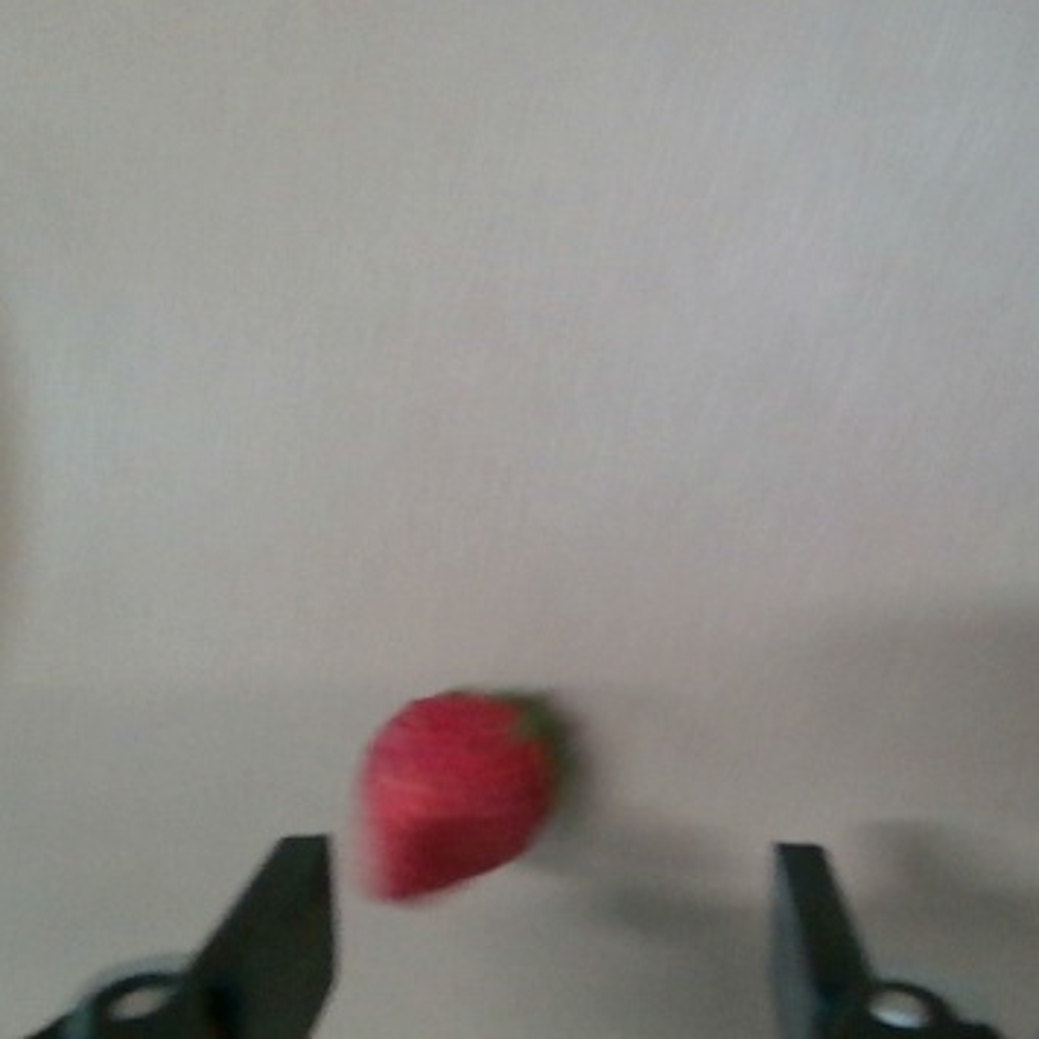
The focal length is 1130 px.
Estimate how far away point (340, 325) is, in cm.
21.7
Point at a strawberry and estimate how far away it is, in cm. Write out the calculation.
Pixel: (459, 777)
Edges: (360, 796), (555, 796)
Size in the image = 555 - 360 = 195 px
True size ~ 3.4 cm
Distance from the camera = focal length * true size / size in the image = 1130 * 3.4 / 195 = 19.7 cm
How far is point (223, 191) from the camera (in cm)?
22.6
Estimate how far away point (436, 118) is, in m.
0.205
